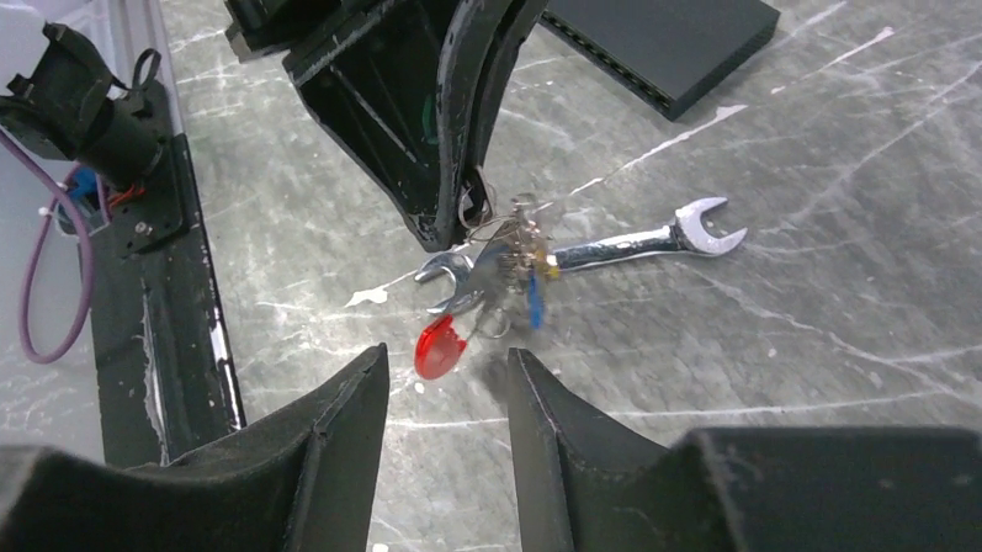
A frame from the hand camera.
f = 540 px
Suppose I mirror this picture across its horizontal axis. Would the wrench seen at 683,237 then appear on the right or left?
right

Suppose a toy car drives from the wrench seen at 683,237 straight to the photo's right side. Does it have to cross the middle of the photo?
no

